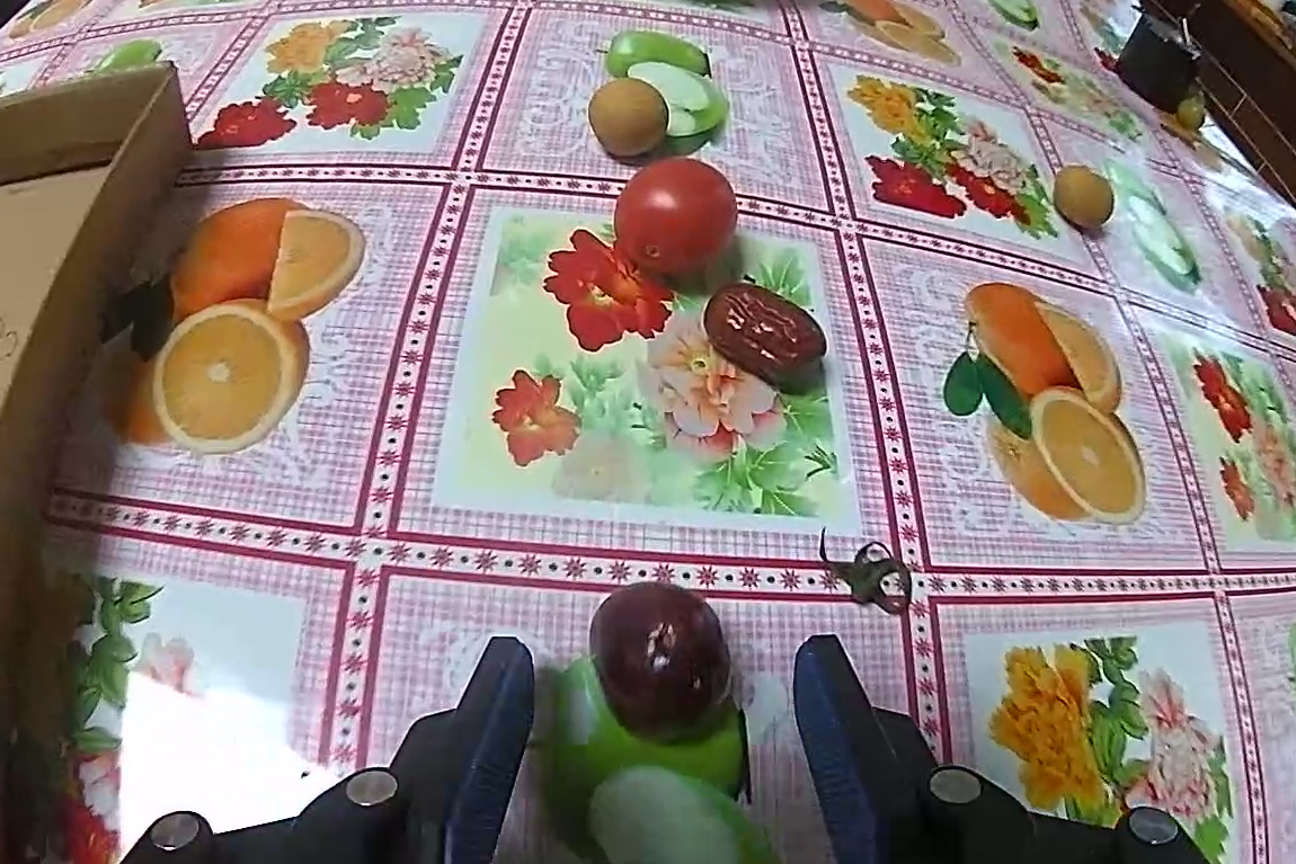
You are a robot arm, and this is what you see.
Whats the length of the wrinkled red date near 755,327 Around 30 millimetres
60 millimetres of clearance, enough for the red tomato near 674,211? Yes
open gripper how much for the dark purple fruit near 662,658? Around 23 millimetres
